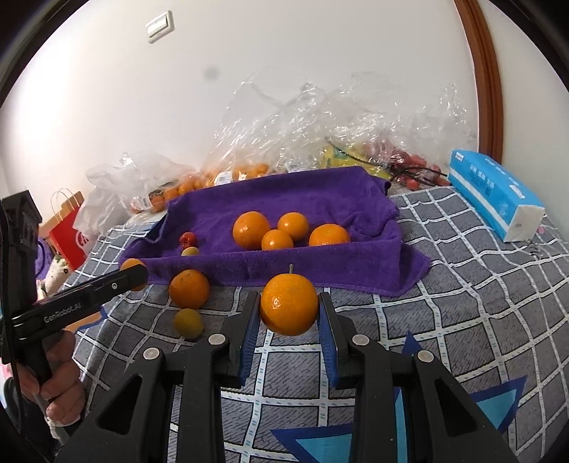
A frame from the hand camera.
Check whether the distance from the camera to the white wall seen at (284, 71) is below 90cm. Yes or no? yes
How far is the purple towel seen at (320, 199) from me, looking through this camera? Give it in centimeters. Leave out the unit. 32.4
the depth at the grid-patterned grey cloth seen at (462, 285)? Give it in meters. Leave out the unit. 0.146
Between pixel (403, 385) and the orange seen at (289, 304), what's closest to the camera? pixel (403, 385)
